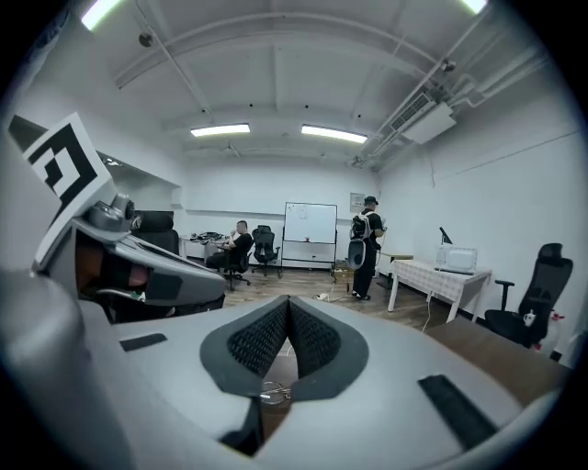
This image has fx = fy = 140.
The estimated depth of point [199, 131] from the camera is 202 cm.
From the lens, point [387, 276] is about 303 cm away.
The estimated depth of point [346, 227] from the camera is 367 cm.
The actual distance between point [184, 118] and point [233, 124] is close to 149 cm.
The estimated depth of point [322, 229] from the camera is 314 cm.
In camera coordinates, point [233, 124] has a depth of 200 cm.
